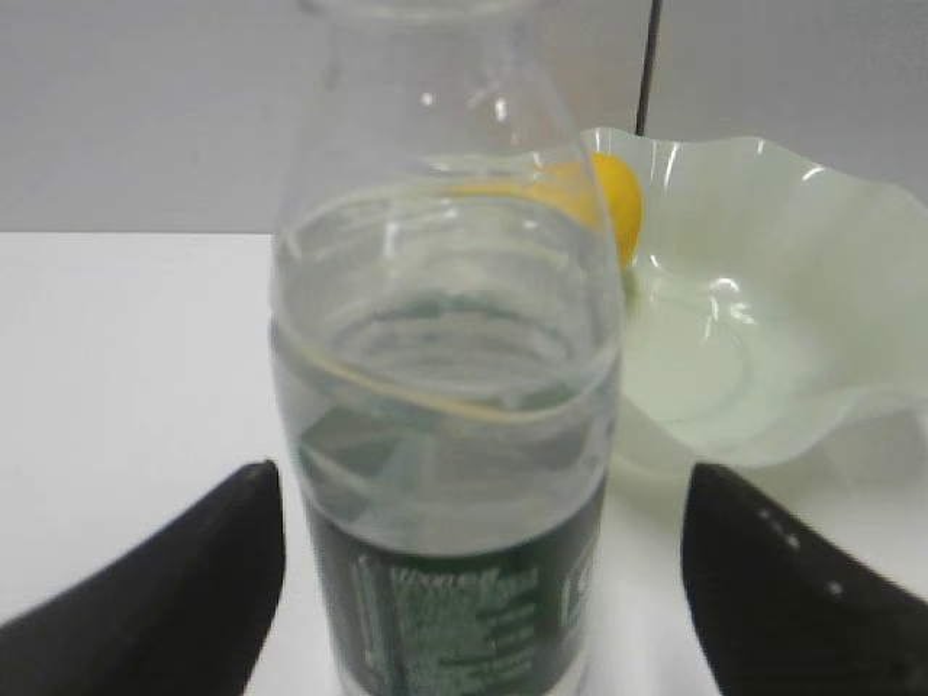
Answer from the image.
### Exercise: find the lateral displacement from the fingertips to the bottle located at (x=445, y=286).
1.1 cm to the left

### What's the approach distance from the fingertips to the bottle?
Around 16.9 cm

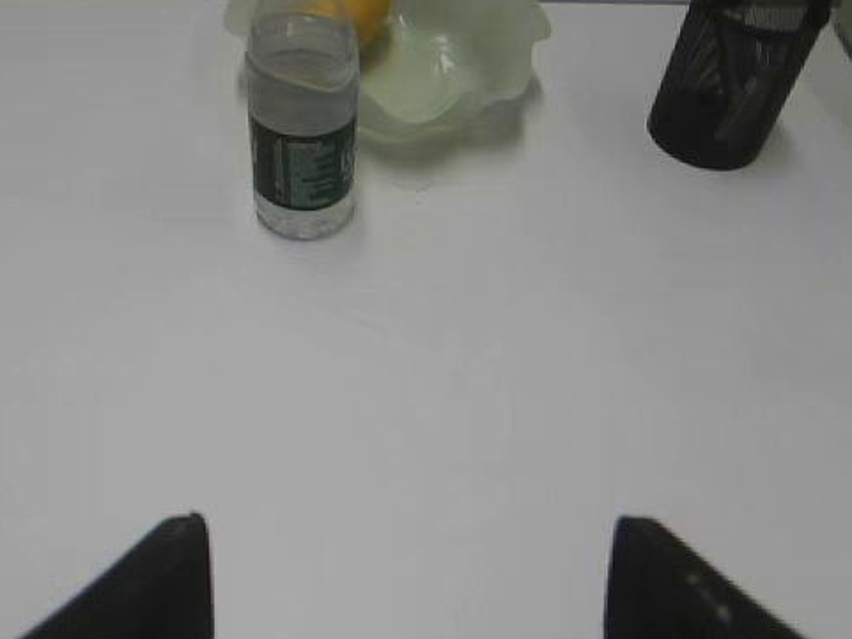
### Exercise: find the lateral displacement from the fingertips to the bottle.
4.6 cm to the left

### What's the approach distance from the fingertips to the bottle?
Around 35.1 cm

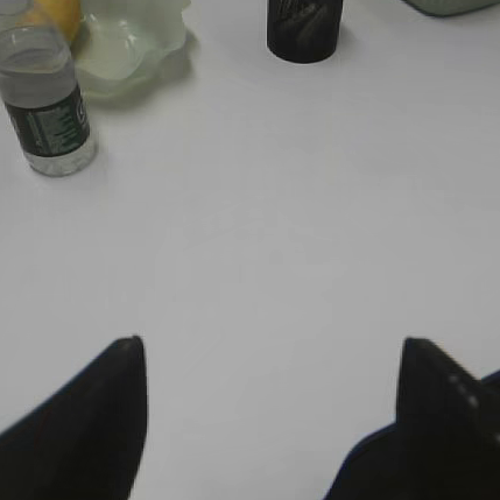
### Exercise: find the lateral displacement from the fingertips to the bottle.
16.9 cm to the left

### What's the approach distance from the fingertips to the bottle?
Around 33.1 cm

